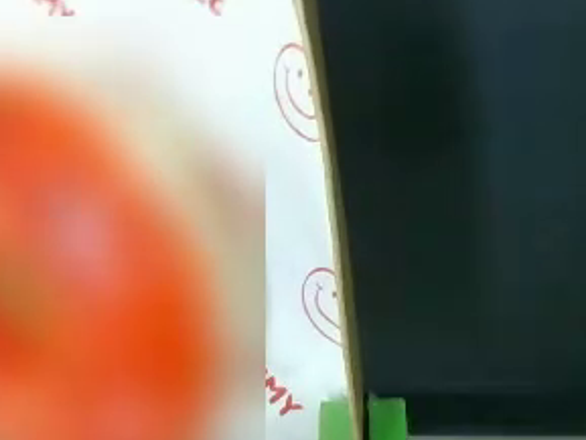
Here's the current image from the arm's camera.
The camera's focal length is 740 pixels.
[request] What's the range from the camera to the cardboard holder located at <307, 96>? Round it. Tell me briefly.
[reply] About 13 cm from the camera.
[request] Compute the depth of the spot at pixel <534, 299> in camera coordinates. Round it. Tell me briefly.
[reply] 24 cm.
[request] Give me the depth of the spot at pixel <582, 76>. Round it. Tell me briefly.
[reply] I'd say 21 cm.
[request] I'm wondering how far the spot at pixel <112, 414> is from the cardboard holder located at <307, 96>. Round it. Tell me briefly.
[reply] Looks like 8 cm.
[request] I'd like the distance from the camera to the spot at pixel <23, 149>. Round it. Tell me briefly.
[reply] I'd say 15 cm.
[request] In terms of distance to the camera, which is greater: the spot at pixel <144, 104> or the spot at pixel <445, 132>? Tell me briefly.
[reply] The spot at pixel <445, 132> is further away.
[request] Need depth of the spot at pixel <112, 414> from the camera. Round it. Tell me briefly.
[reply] 15 cm or so.
